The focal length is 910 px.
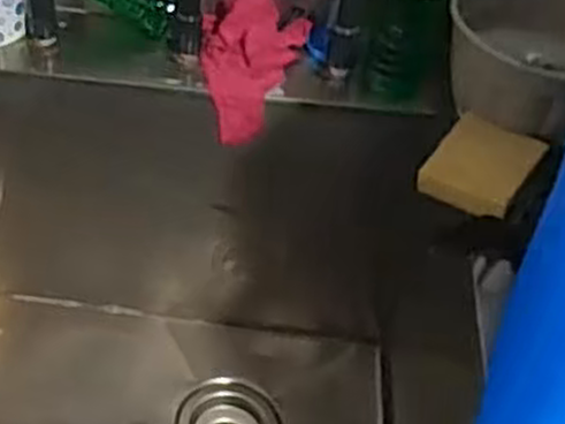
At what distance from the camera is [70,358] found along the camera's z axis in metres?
1.060

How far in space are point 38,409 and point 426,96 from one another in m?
0.542

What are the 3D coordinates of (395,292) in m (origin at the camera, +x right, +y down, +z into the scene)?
(0.123, 0.089, 1.049)

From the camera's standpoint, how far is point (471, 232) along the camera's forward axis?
778 millimetres

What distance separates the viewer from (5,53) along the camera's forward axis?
0.902m

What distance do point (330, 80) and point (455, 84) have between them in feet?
0.396

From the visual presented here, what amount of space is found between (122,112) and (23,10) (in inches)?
5.74

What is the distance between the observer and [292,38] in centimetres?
91.3

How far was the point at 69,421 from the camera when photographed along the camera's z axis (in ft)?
3.282

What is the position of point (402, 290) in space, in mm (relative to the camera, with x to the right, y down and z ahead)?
(130, 87, 1043)

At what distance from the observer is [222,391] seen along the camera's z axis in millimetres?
1036

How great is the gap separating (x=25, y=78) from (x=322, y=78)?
300mm

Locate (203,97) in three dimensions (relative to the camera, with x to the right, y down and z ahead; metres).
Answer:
(-0.082, -0.118, 0.928)

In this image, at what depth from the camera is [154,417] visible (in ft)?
3.344

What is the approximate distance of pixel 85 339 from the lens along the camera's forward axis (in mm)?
1084

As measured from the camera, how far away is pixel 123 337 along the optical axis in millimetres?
1093

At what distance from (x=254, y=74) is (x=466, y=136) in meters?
0.209
